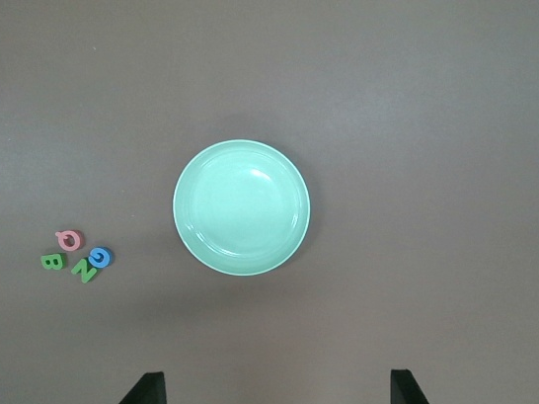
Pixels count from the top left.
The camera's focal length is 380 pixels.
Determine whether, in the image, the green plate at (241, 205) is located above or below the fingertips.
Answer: above
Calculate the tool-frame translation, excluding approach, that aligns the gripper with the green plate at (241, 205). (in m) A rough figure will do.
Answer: 0.08 left; 0.06 up
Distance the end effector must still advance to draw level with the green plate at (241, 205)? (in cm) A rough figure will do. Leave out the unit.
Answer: 42
